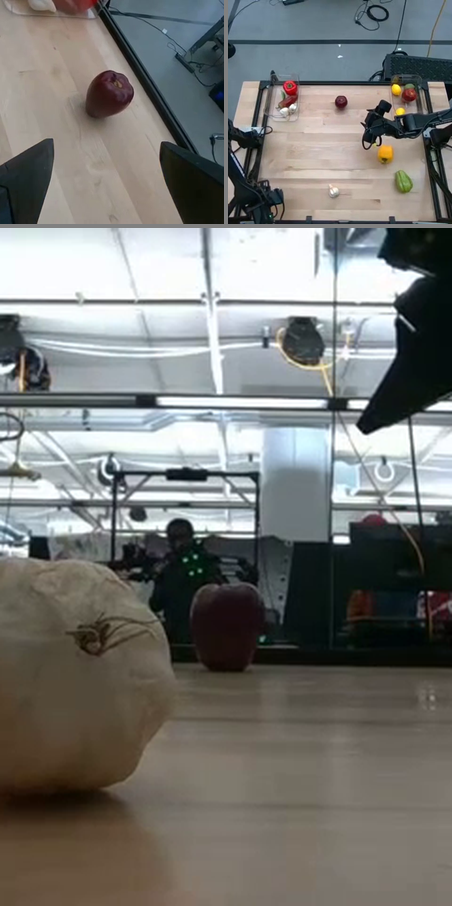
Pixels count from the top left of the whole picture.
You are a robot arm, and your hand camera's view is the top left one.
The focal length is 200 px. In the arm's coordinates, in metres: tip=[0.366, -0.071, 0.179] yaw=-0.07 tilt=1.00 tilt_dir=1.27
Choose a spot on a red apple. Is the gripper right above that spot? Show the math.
Red apple: pixel (109, 93)
Going straight down, the gripper lands at: (49, 205)
Error right in the picture ≈ 0.058 m
Error up in the picture ≈ 0.145 m
Picture right, in the arm's axes = (cos(yaw), sin(yaw)) = (cos(-0.07), sin(-0.07)) = (0.998, -0.070)
Picture up, in the arm's axes = (-sin(yaw), cos(yaw)) = (0.070, 0.998)
Move = error right × picture right + error up × picture up = 0.058 × (0.998, -0.070) + 0.145 × (0.070, 0.998) = (0.068, 0.141) m
New position = tip + move = (0.366, -0.071) + (0.068, 0.141) = (0.434, 0.070) m
Length of the move = √(0.068² + 0.141²) = 0.157 m
Lined up (within 0.02 m)? 0.157 ≥ 0.02, so no
